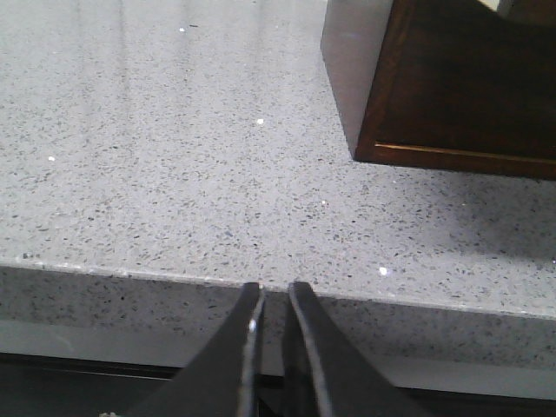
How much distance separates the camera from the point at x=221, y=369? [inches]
Approximately 2.8 inches.

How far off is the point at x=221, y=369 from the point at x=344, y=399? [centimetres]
About 2.1 centimetres, straight-line.

